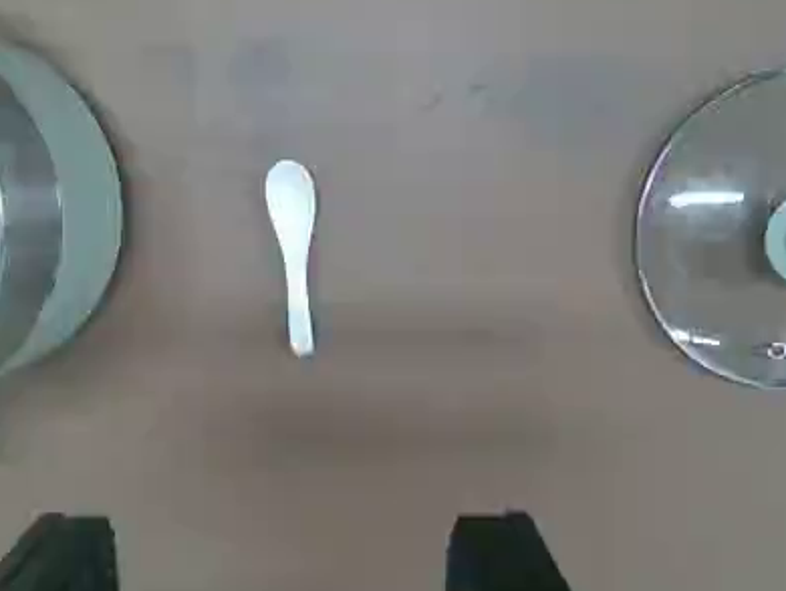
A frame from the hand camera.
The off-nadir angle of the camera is 10°.
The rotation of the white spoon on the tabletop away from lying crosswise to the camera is 89°.
